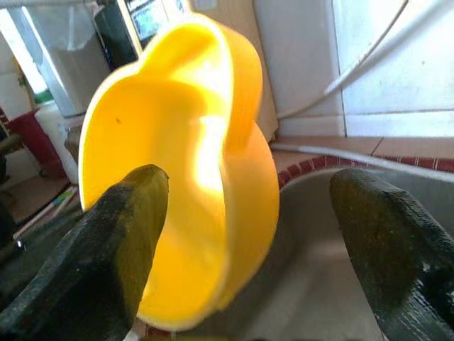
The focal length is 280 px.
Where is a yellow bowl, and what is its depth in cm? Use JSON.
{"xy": [175, 110], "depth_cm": 16.3}
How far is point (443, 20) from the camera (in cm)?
31.6
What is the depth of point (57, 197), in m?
0.566
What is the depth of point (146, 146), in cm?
17.5
